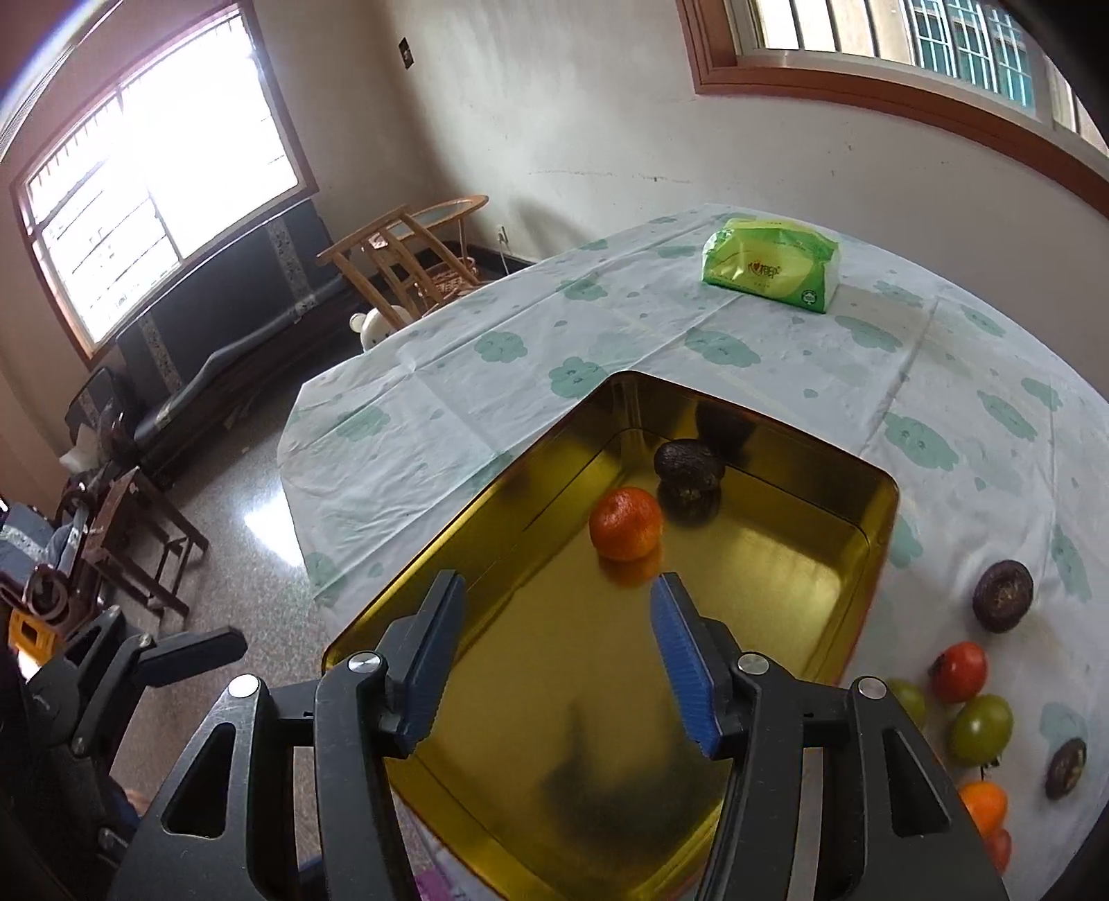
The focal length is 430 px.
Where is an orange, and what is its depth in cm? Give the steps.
Location: (625, 520)
Opposite edges: (625, 487), (625, 561)
Size in pixels = 561 - 487 = 74 px
Actual size ≈ 3.7 cm
Depth = focal length * actual size / size in pixels = 430 * 3.7 / 74 = 21.5 cm
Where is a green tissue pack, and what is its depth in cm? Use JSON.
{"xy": [783, 260], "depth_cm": 32.6}
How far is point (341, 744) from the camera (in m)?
0.053
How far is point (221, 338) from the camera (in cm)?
177.6
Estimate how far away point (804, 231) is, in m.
0.312
